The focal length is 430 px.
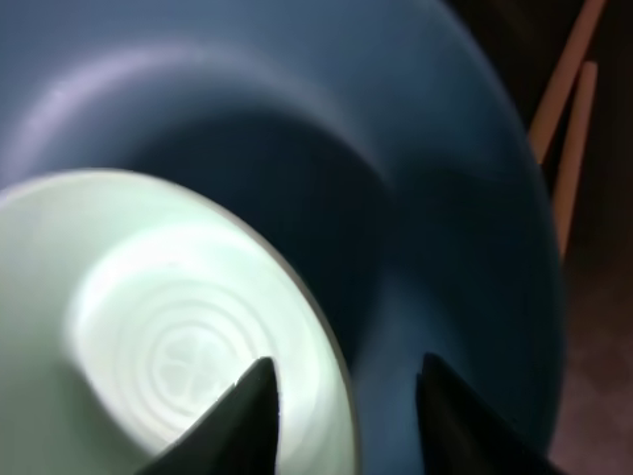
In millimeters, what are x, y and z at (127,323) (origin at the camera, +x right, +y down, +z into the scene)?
(-58, 26, 134)

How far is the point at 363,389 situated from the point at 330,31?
0.311ft

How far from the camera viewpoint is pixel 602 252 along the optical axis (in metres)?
0.119

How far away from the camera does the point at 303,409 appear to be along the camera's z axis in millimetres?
121

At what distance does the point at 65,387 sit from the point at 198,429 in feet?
0.286

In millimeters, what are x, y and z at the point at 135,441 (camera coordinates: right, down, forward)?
(-56, 64, 136)

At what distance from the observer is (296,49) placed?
0.360 feet

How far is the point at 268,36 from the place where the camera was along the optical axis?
112mm

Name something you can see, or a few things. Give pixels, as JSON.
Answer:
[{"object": "blue bowl", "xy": [450, 198]}]

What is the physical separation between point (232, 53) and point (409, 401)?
0.107 meters

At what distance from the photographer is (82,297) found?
13.2 centimetres

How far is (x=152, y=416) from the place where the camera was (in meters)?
0.136

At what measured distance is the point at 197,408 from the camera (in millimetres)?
133

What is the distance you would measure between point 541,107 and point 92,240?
13.4 cm

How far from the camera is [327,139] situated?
11.9 centimetres
